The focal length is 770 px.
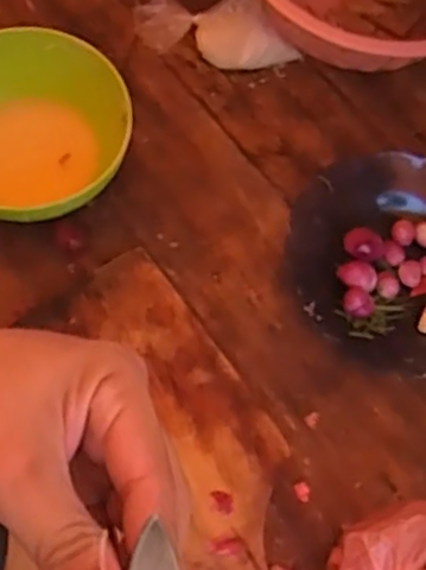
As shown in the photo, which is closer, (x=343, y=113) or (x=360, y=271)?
(x=360, y=271)

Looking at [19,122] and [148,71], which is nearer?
[19,122]

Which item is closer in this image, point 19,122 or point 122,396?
point 122,396

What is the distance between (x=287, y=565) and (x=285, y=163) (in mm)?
306

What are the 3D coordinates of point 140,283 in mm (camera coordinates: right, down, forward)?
(-53, -2, 566)

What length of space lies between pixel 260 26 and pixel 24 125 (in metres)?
0.214

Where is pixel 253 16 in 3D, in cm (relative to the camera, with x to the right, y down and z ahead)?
(3.4, -22.4, 62.3)

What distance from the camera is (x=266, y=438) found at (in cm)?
54.1

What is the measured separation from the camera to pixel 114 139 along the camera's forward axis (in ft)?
1.885

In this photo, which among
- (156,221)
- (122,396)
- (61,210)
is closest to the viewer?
(122,396)

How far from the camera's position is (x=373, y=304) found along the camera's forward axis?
0.570 m

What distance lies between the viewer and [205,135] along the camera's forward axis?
0.635 metres

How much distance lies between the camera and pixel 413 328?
585 millimetres

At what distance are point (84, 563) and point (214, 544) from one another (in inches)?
11.10

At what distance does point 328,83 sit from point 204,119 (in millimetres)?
116

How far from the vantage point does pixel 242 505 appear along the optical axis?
20.55 inches

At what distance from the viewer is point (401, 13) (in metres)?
0.645

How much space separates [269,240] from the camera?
0.607 m

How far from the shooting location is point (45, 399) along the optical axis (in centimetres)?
25.7

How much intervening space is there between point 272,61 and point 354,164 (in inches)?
5.05

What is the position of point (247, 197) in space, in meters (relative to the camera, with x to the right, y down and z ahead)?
(0.028, -0.071, 0.622)

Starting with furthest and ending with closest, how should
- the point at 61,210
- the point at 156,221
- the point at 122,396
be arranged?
the point at 156,221 > the point at 61,210 > the point at 122,396

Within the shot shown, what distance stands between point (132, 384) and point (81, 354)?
0.068ft
